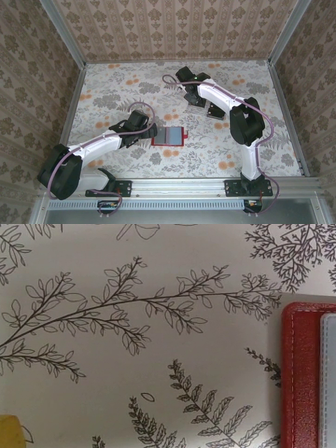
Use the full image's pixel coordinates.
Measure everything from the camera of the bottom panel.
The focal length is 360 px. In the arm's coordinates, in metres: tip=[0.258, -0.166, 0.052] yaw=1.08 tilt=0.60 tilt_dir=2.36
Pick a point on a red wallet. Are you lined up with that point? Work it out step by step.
Red wallet: at (301, 417)
Where the gripper would land if lowered straight down: (181, 403)
Error right in the image ≈ 0.043 m
Error up in the image ≈ -0.006 m
Image right, in the arm's axes = (cos(yaw), sin(yaw)) = (cos(1.08), sin(1.08)) = (0.471, 0.882)
Image up, in the arm's axes = (-sin(yaw), cos(yaw)) = (-0.882, 0.471)
Move = error right · image right + error up · image up = 0.043 · (0.471, 0.882) + (-0.006) · (-0.882, 0.471) = (0.026, 0.035) m
New position = tip + move = (0.258, -0.166) + (0.026, 0.035) = (0.284, -0.131) m
Distance to move = √(0.026² + 0.035²) = 0.044 m
Lined up (within 0.02 m)? 0.044 ≥ 0.02, so no
